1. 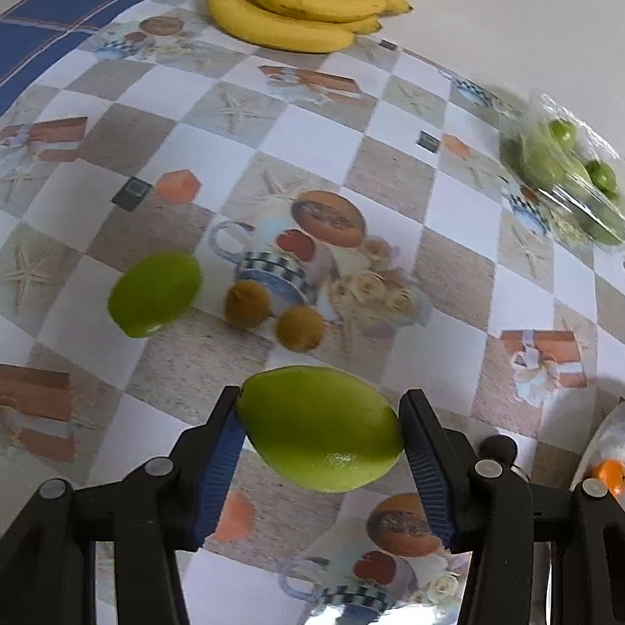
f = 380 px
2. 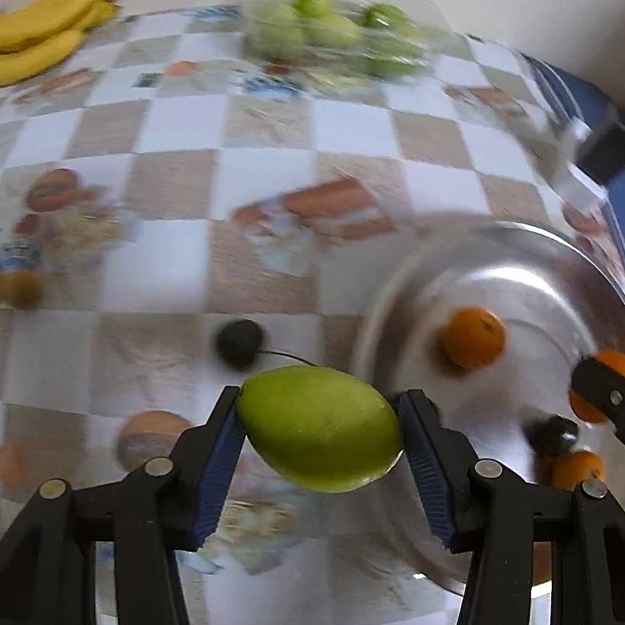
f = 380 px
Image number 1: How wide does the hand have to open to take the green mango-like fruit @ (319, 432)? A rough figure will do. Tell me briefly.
I'd estimate 41 mm.

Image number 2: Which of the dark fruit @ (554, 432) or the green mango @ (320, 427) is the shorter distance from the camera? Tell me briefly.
The green mango is nearer.

